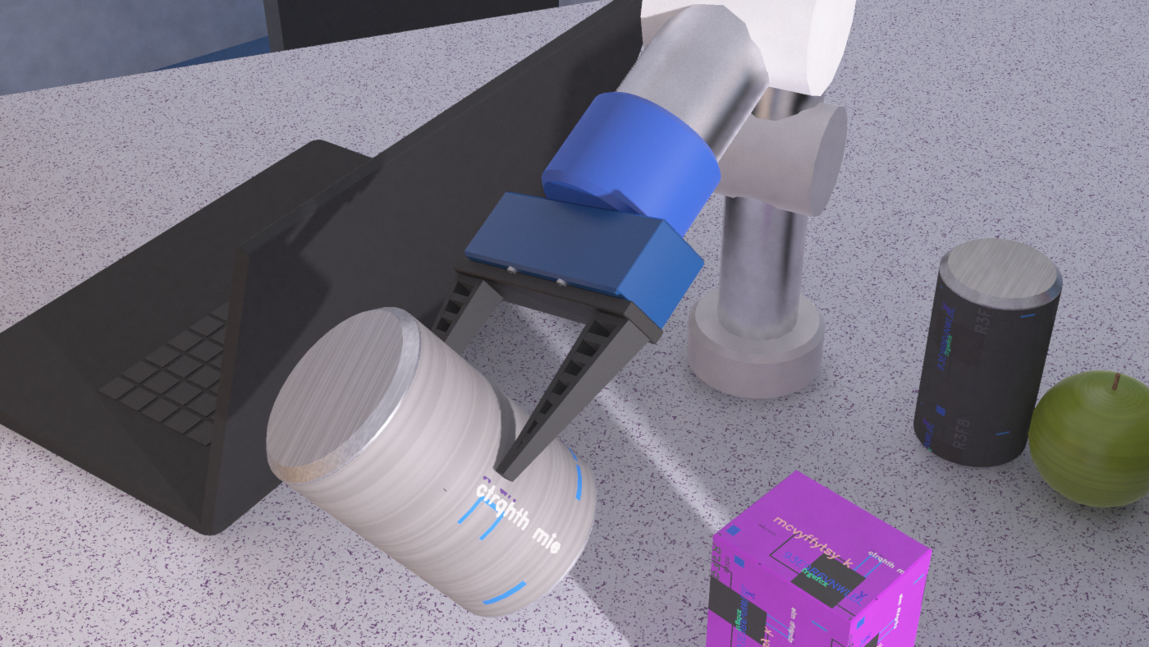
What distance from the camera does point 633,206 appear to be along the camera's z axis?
55.7 cm

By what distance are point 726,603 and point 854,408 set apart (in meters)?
0.281

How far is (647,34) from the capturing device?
60.4 centimetres

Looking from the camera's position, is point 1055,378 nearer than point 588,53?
No

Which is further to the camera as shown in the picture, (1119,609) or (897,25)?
(897,25)

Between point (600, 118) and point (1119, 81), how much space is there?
2.689ft

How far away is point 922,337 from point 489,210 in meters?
0.298

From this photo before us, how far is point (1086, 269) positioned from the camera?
3.373 feet

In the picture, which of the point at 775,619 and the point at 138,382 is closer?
the point at 775,619

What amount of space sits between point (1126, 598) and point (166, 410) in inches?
21.79

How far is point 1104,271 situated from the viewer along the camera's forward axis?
102.6cm

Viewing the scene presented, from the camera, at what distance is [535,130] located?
34.15 inches

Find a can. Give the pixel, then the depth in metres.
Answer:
(429, 464), 0.513 metres

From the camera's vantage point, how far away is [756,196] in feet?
2.777

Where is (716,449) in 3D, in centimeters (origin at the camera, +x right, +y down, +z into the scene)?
(8.4, 7.4, 88.2)

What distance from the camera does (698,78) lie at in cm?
57.4

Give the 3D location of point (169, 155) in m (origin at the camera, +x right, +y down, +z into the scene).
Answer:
(-0.315, -0.131, 1.163)

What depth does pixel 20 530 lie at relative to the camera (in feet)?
2.732
